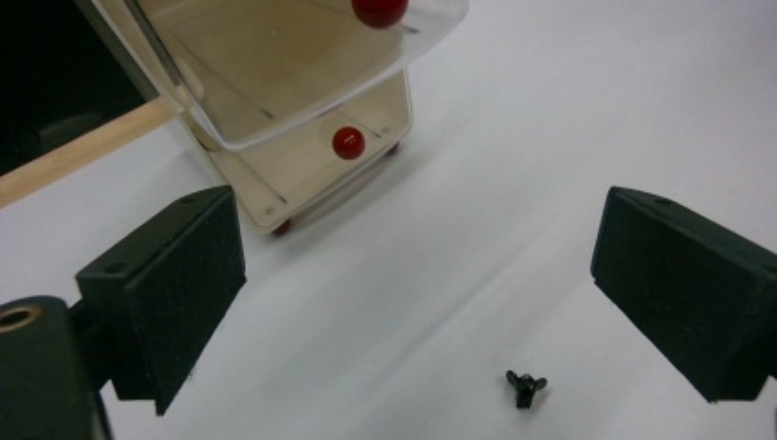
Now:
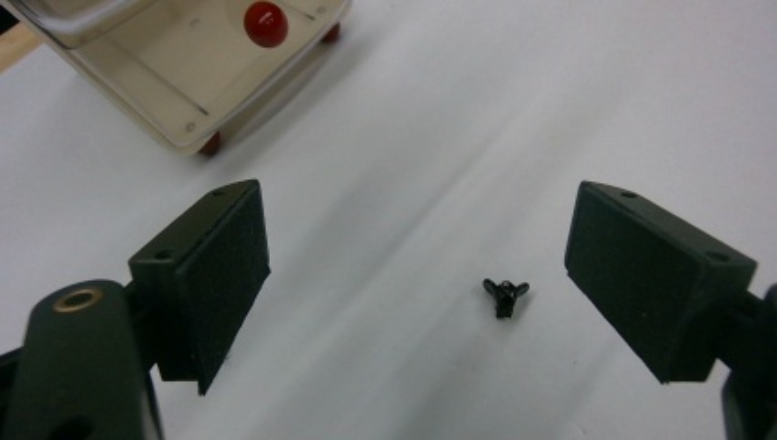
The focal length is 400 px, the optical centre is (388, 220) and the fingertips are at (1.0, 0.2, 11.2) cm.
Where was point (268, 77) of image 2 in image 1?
[339, 179]
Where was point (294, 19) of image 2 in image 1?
[368, 139]
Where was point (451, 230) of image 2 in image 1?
[481, 323]
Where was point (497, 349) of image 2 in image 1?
[516, 435]
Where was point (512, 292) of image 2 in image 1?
[531, 385]
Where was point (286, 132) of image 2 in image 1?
[345, 224]
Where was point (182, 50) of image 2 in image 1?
[272, 149]
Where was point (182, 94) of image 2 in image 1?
[267, 184]
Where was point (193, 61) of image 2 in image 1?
[279, 159]
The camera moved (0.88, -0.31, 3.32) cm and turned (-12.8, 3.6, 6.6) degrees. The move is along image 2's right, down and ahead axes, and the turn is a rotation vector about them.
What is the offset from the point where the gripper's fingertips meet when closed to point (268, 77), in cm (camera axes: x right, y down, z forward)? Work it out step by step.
Match in image 1: (339, 179)
Lens distortion: small
Without the rotation = (339, 179) rotated by (12.8, -3.6, -6.6) degrees = (300, 92)
Parallax in x = 300 - 268 = 32 px
Pixels from centre = 300 - 388 = -88 px
Depth = (focal length * move right - pixels from centre * move ahead) / parallax = (400 * 0.88 - (-88) * 3.32) / 32 = (352 - (-292.16)) / 32 = 644.16 / 32 = 20.1 cm
Right of the camera = (x - centre x) * depth / focal length = (268 - 388) * 20.1 / 400 = -6.0 cm
Down from the camera = (y - centre y) * depth / focal length = (77 - 220) * 20.1 / 400 = -7.2 cm
Offset = (right, down, depth) - fingertips = (-6.0, -7.2, 20.1) - (1.0, 0.2, 11.2) = (-7.0, -7.4, 8.9) cm
Between the fingers? no
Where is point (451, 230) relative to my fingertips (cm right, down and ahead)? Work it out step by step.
Match in image 1: (481, 323)
Lens distortion: small
Without the rotation = (481, 323) rotated by (12.8, -3.6, -6.6) degrees = (458, 222)
Parallax in y = 222 - 230 = -8 px, too small to triangulate
Depth: about 16.8 cm
Right of the camera = (x - centre x) * depth / focal length = (451 - 388) * 16.8 / 400 = 2.6 cm
Down from the camera = (y - centre y) * depth / focal length = (230 - 220) * 16.8 / 400 = 0.4 cm
Offset = (right, down, depth) - fingertips = (2.6, 0.4, 16.8) - (1.0, 0.2, 11.2) = (1.6, 0.2, 5.6) cm
Between the fingers? no
